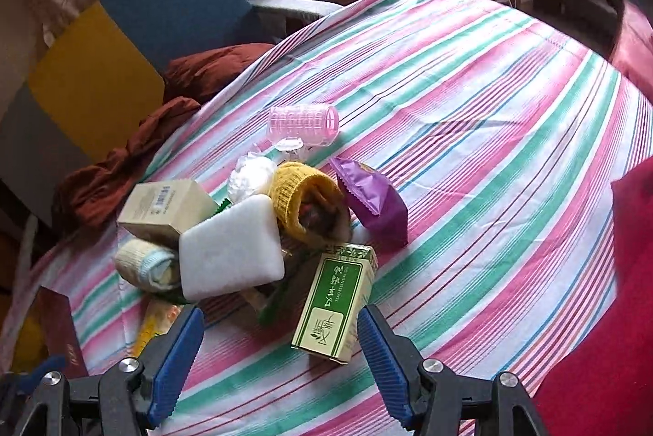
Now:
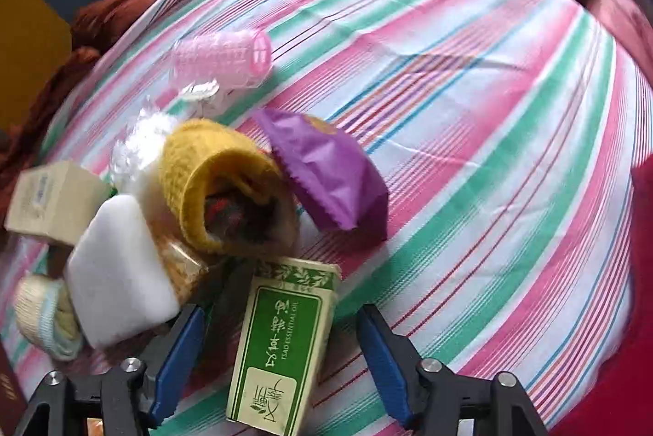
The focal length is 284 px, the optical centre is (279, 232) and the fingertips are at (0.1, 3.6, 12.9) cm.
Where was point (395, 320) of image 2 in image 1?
[412, 295]
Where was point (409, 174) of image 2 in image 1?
[425, 203]
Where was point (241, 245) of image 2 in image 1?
[315, 237]
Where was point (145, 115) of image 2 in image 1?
[252, 156]
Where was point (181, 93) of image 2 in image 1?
[276, 145]
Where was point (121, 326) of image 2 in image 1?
[232, 280]
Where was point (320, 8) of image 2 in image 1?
[373, 86]
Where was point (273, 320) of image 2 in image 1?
[332, 277]
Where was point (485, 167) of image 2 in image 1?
[479, 197]
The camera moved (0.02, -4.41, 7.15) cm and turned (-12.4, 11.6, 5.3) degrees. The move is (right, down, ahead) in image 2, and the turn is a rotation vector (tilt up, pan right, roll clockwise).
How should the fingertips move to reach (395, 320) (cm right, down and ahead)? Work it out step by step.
In image 1: (412, 295)
Lens distortion: large, but it has little effect on this depth
Corrected for the turn = (412, 295) rotated by (12.4, -11.6, -5.3) degrees = (347, 221)
Shift in y = 221 - 320 = -99 px
Pixels from centre = 221 - 232 = -11 px
Depth = (focal length * move down - pixels from centre * move ahead) / shift = (284 * (-4.41) - (-11) * 7.15) / (-99) = (-1252.44 - (-78.65)) / (-99) = -1173.79 / (-99) = 11.9 cm
Right of the camera: about 5.3 cm
Down from the camera: about 4.1 cm
Offset = (right, down, depth) - fingertips = (5.3, 4.1, 11.9) - (0.1, 3.6, 12.9) = (5.2, 0.5, -1.0) cm
If I closed now, would that point be between the fingertips? no
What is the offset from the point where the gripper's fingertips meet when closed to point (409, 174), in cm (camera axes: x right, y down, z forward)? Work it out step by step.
In image 1: (425, 203)
Lens distortion: too large to triangulate
Depth: about 13.1 cm
Right of the camera: about 6.6 cm
Down from the camera: about -2.9 cm
Offset = (right, down, depth) - fingertips = (6.6, -2.9, 13.1) - (0.1, 3.6, 12.9) = (6.5, -6.5, 0.2) cm
If I closed now, would that point be between the fingertips? no
